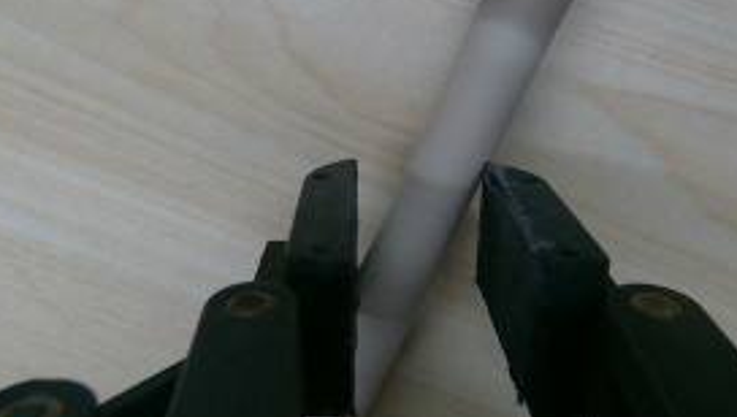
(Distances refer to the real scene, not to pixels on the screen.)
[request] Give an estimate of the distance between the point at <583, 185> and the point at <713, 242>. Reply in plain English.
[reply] A string stretched from the point at <583, 185> to the point at <713, 242> would measure 1.1 inches.
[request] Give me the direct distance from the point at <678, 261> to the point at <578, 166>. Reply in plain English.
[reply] In the real scene, the point at <678, 261> and the point at <578, 166> are separated by 1.1 inches, point to point.
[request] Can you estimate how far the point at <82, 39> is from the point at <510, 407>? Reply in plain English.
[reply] Going straight from the point at <510, 407> to the point at <82, 39> covers 4.8 inches.
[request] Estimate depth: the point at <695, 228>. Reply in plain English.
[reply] The range from the camera to the point at <695, 228> is 4.8 inches.
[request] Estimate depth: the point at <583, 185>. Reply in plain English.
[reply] The estimated depth of the point at <583, 185> from the camera is 4.8 inches.
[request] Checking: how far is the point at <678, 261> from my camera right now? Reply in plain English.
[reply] The range from the camera to the point at <678, 261> is 4.8 inches.
